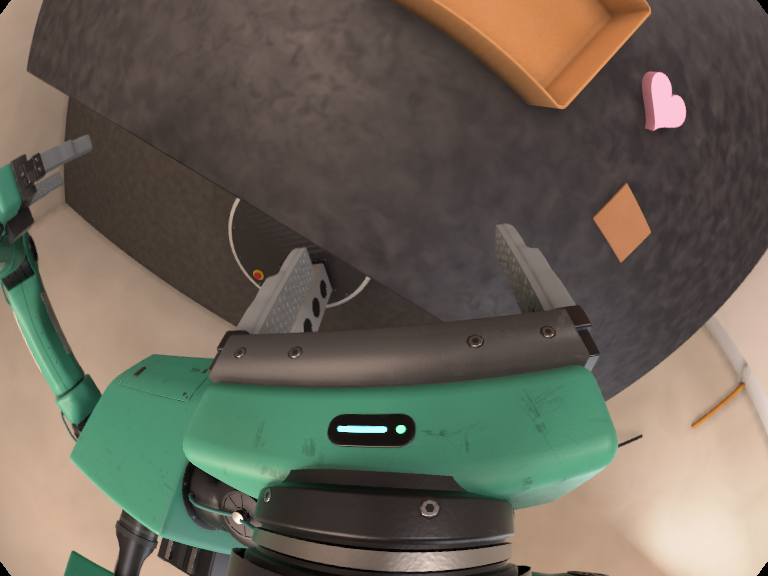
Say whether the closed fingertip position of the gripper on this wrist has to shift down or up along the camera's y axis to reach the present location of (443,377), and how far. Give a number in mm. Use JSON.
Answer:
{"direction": "down", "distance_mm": 44}

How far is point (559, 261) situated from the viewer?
1.365 feet

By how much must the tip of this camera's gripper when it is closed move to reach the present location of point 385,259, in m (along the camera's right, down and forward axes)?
(-0.007, -0.022, 0.282)

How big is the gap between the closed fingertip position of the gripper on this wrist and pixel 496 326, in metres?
0.098

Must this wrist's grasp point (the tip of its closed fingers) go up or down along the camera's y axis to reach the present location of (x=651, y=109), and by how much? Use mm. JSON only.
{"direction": "up", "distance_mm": 238}

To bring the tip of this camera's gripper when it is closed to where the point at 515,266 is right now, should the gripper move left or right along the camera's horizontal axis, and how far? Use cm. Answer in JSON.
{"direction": "right", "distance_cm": 5.0}

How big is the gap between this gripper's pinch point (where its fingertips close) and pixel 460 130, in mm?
251

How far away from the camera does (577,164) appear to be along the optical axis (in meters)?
0.316

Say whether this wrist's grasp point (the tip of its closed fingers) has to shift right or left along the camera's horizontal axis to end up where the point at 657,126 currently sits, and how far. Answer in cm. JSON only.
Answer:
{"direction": "right", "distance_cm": 39.5}

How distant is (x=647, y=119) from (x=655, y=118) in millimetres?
19

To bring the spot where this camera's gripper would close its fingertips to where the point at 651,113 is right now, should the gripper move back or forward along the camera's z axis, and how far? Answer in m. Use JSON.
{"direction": "forward", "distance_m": 0.062}

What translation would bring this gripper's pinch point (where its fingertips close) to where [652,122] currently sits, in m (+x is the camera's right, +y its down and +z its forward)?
(0.388, -0.223, 0.069)

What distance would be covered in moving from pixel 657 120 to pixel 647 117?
19 mm

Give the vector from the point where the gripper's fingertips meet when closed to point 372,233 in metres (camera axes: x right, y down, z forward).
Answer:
(-0.027, -0.059, 0.256)

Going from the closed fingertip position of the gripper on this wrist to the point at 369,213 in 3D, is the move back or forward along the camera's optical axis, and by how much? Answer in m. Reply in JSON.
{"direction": "forward", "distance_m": 0.236}

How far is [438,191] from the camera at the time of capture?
371 mm

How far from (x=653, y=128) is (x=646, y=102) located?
4.1cm

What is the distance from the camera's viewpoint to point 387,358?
7.1cm

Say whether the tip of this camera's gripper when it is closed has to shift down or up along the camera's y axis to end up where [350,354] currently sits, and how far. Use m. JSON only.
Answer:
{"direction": "down", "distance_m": 0.040}

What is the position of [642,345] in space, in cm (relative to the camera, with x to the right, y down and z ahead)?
(69.7, 15.5, 53.0)
